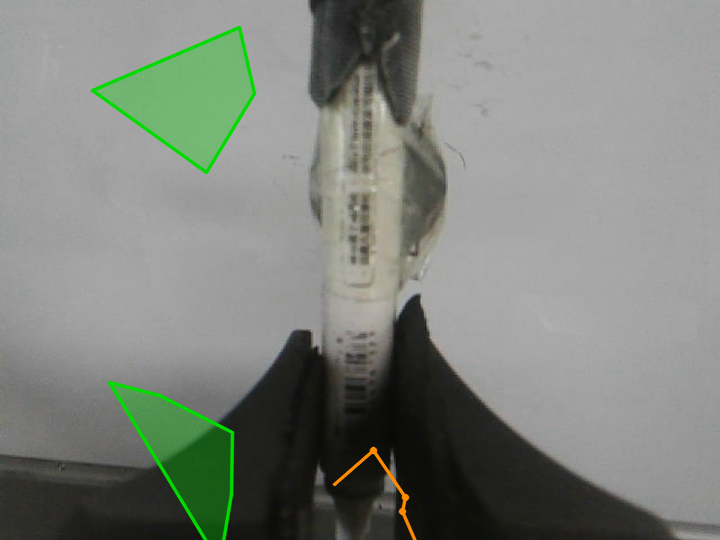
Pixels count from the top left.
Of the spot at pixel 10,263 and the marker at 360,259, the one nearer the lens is the marker at 360,259.
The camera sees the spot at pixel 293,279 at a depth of 27.3 centimeters.
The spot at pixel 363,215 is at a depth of 10.0 centimeters.
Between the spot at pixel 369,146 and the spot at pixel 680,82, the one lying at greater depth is the spot at pixel 680,82.
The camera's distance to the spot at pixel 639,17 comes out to 21.6 centimeters.
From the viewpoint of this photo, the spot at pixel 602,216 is 24.8 centimeters away.
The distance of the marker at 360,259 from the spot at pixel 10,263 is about 25.3 centimeters.
